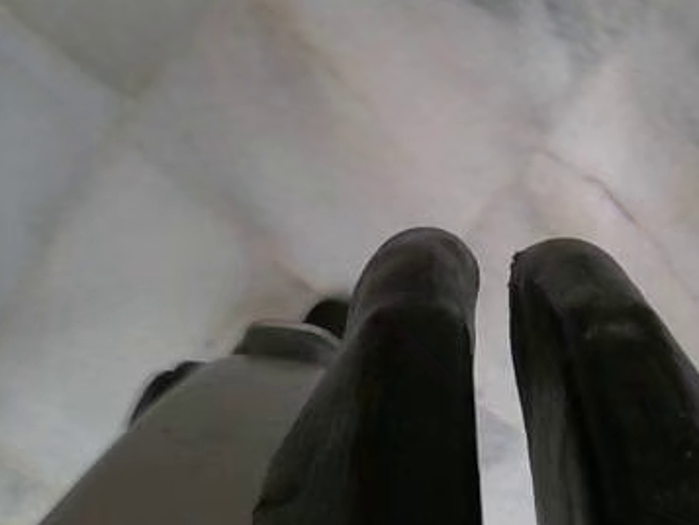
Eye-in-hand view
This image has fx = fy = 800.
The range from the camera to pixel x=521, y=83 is 64.5 centimeters.
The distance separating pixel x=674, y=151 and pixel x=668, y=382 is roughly 64.5 centimeters.
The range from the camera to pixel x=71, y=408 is 67.8 centimeters.
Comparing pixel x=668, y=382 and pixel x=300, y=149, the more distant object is pixel x=300, y=149.
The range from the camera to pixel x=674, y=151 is 64.5 centimeters.
